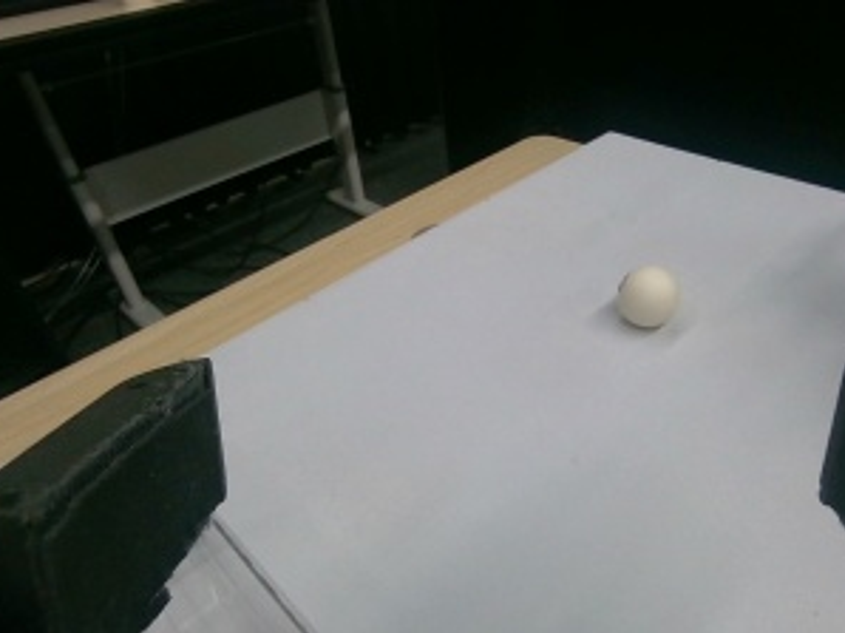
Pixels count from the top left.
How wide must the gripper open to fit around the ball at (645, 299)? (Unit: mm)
39 mm
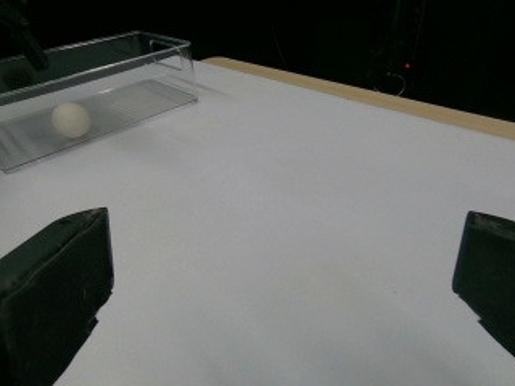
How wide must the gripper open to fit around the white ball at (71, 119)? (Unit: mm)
42 mm
